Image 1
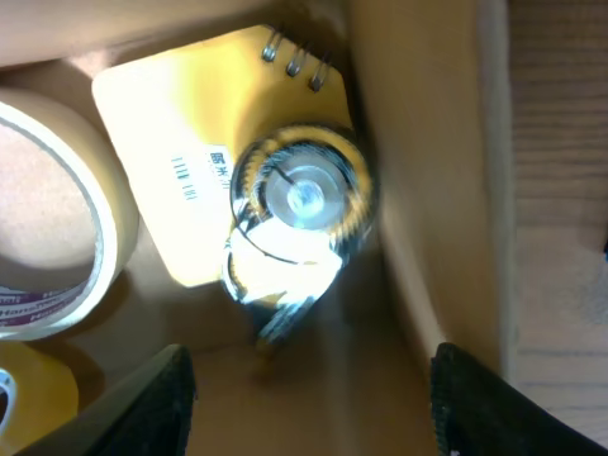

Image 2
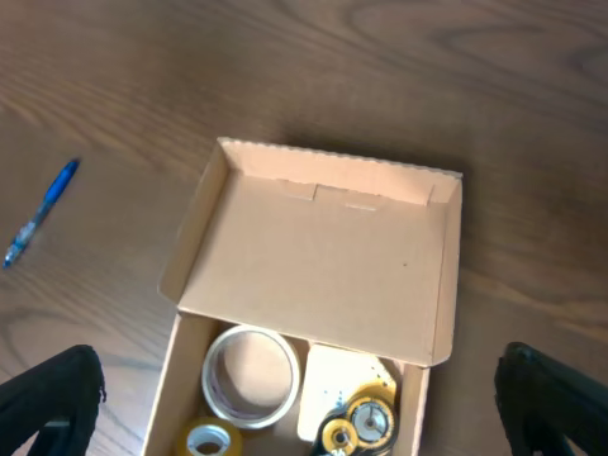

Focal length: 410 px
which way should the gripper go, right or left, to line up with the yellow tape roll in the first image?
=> left
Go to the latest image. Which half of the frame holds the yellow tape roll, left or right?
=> left
